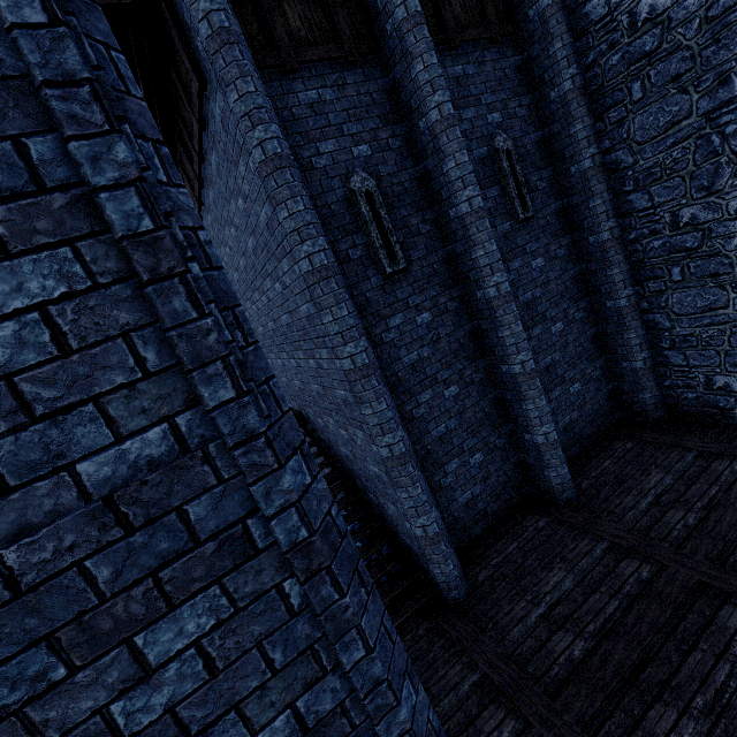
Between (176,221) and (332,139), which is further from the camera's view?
(332,139)

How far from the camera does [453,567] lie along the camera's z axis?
6.11m

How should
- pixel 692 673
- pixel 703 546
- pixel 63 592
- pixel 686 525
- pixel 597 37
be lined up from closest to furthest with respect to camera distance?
pixel 63 592
pixel 692 673
pixel 703 546
pixel 686 525
pixel 597 37

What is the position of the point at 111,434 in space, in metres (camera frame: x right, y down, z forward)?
(-1.00, 0.26, 1.44)

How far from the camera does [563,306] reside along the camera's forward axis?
8.28 metres

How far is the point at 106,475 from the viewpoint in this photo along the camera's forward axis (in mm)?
1435

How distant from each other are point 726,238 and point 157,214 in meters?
8.84

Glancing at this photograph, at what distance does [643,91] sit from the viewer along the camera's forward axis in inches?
257

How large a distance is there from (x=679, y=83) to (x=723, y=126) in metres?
1.01

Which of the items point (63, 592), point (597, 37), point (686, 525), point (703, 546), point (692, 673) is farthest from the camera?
point (597, 37)

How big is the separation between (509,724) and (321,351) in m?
5.42

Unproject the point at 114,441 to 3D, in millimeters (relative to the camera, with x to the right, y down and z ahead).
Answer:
(-995, 286, 1443)

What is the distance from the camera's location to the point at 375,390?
544 centimetres

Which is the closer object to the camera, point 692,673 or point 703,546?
point 692,673

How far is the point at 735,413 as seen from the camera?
24.5 feet

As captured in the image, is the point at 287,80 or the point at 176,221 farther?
the point at 287,80

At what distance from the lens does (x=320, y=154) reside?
5859mm

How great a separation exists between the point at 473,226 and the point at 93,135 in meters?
5.84

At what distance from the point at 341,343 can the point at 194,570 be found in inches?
156

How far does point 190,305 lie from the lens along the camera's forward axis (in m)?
1.53

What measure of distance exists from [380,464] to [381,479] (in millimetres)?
473

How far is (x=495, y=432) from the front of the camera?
7527 millimetres

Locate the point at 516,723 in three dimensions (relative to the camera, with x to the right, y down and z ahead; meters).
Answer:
(1.76, 4.23, 4.39)
